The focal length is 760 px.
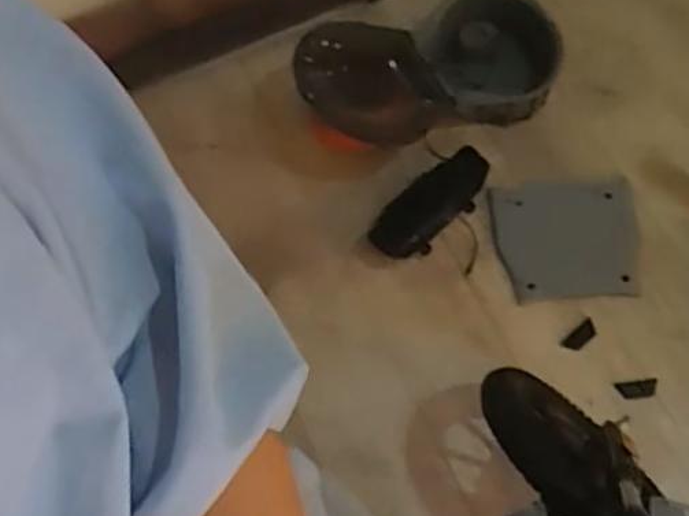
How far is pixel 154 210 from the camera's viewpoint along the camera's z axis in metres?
0.330

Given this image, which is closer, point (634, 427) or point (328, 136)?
point (634, 427)

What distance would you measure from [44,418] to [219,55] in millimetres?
1413

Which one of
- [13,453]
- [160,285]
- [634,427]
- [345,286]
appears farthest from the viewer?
[345,286]

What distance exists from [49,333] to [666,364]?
128.0cm

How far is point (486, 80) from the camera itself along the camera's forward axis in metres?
1.645

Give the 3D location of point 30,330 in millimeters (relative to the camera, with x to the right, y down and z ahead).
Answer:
(-108, 25, 284)

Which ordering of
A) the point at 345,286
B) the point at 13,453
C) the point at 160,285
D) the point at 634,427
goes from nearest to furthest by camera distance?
the point at 13,453
the point at 160,285
the point at 634,427
the point at 345,286

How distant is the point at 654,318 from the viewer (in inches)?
54.16

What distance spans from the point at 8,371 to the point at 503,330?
122.3cm

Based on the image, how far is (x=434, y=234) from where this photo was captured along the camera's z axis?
4.738ft

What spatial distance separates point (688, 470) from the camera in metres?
1.311

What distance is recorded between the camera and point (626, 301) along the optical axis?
4.565ft

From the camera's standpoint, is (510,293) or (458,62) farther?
(458,62)

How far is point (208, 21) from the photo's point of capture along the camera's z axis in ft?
5.502

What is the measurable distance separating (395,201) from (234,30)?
20.37 inches

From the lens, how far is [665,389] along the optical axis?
134.4 centimetres

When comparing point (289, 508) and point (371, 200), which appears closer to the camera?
point (289, 508)

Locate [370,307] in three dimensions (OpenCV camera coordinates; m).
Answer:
(0.054, 0.093, 1.480)

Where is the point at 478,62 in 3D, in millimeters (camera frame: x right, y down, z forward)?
(294, -429, 1623)

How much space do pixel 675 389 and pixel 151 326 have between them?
4.047 ft

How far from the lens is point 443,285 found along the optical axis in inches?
58.11

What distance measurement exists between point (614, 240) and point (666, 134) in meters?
0.231
